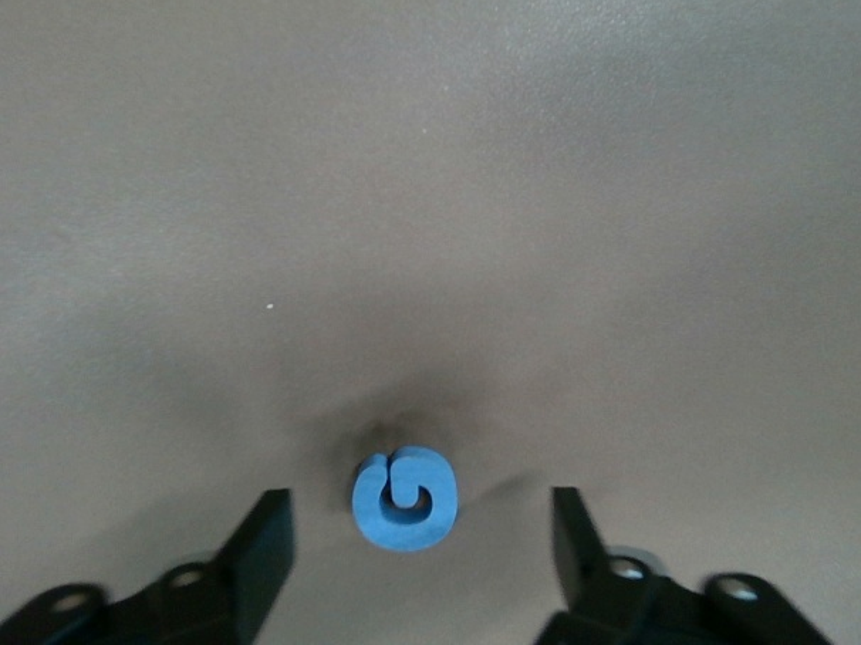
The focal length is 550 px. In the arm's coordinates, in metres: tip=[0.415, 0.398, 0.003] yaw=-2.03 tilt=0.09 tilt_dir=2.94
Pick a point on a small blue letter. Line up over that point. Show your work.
Small blue letter: at (405, 500)
Where the gripper would land: (422, 506)
Gap right in the picture ≈ -0.006 m
Gap up in the picture ≈ 0.003 m
Picture right, in the arm's axes = (cos(yaw), sin(yaw)) = (cos(-2.03), sin(-2.03)) = (-0.443, -0.896)
Picture up, in the arm's axes = (-sin(yaw), cos(yaw)) = (0.896, -0.443)
Move = gap right * picture right + gap up * picture up = -0.006 * (-0.443, -0.896) + 0.003 * (0.896, -0.443) = (0.005, 0.004) m
Goal = tip + move = (0.415, 0.398) + (0.005, 0.004) = (0.420, 0.402) m
Length of the move = sqrt(0.005^2 + 0.004^2) = 0.006 m
Lined up before moving (within 0.02 m)? 0.006 < 0.02, so yes
